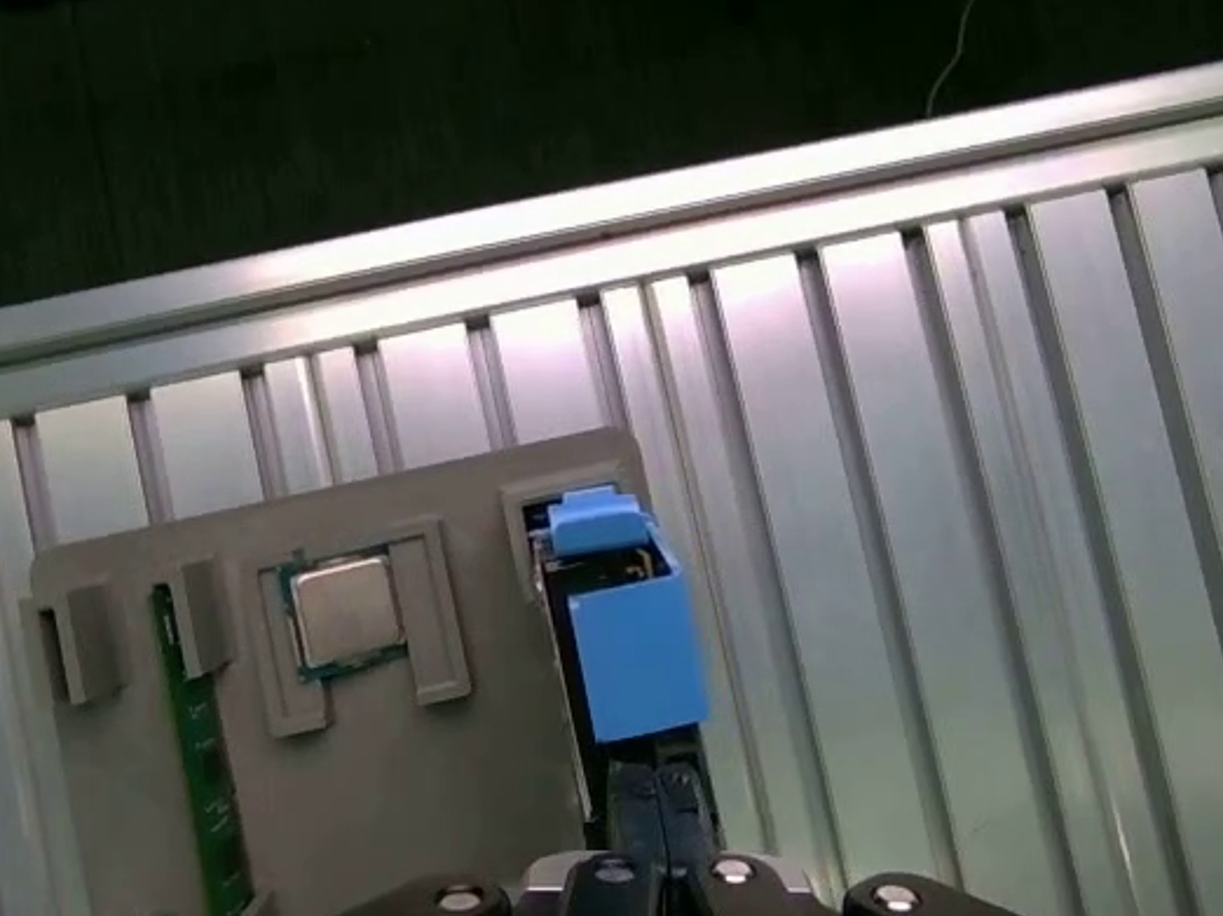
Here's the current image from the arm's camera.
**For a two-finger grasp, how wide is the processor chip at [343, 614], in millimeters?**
31 millimeters

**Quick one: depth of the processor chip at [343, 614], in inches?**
11.6 inches

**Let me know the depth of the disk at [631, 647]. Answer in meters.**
0.161 meters

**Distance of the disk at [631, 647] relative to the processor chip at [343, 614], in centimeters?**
16.1 centimeters

